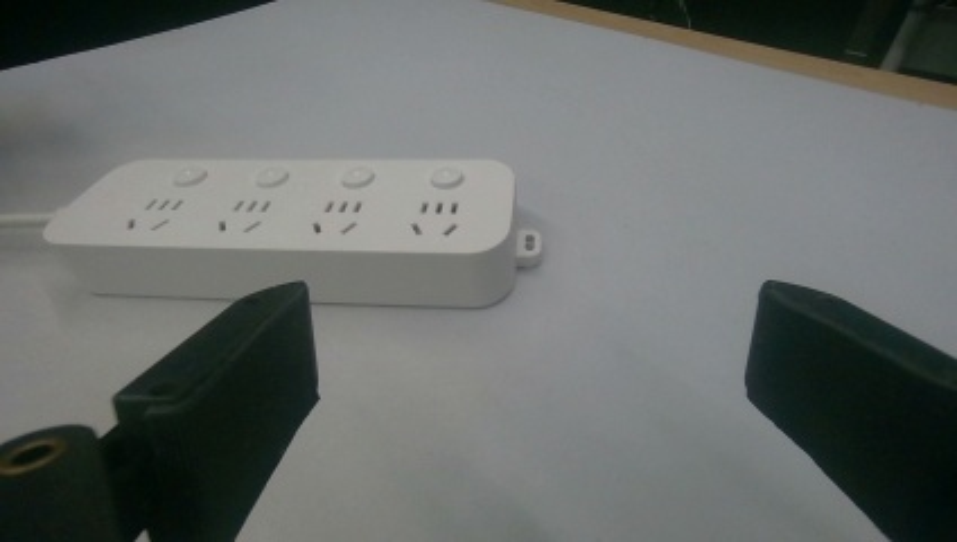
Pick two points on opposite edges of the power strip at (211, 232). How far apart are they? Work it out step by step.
Actual size ~ 20.2 cm
Edge pixels: (43, 231), (515, 235)
Size in the image = sqrt((515 - 43)**2 + (235 - 231)**2) = 472 px
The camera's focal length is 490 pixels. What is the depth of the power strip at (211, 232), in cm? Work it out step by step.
Depth = focal length * actual size / size in the image = 490 * 20.2 / 472 = 21.0 cm
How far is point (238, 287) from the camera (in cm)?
21.0
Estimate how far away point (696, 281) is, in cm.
21.2
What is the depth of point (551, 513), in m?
0.146
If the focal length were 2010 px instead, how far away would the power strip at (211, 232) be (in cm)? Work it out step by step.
Depth = focal length * actual size / size in the image = 2010 * 20.2 / 472 = 86.0 cm
